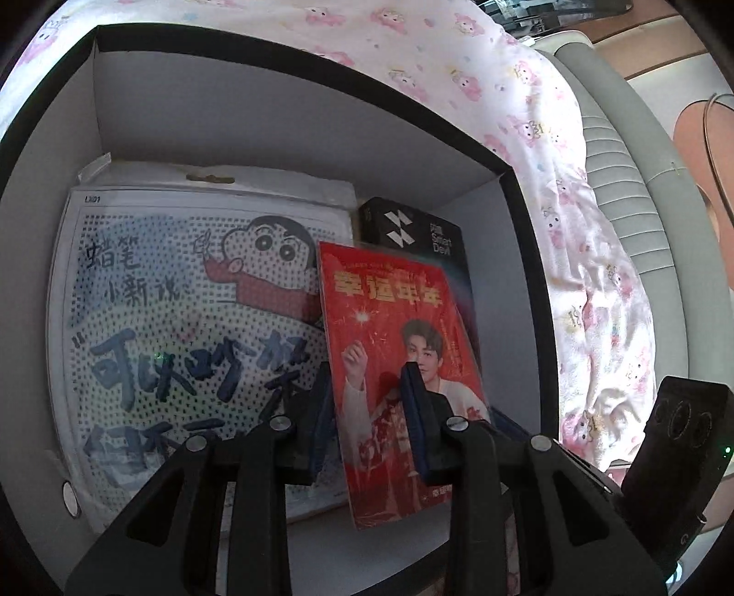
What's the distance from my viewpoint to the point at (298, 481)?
roughly 6.8 cm
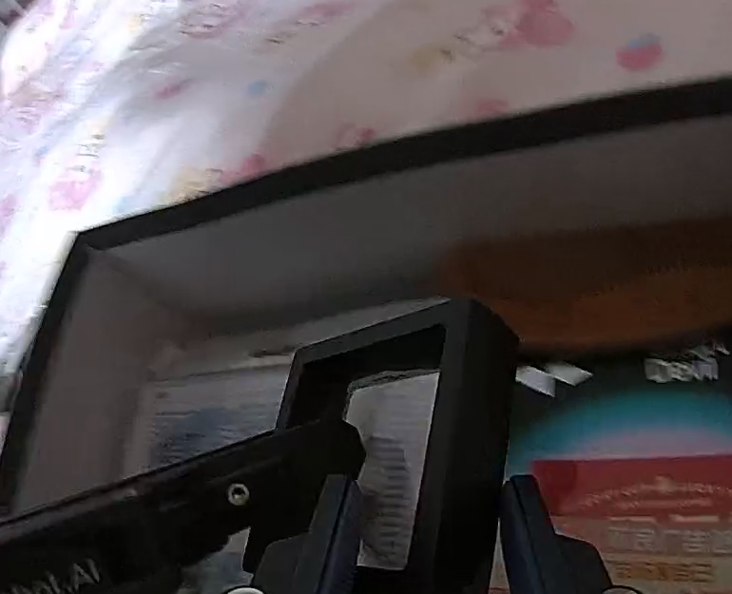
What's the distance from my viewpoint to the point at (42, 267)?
roughly 46.2 cm
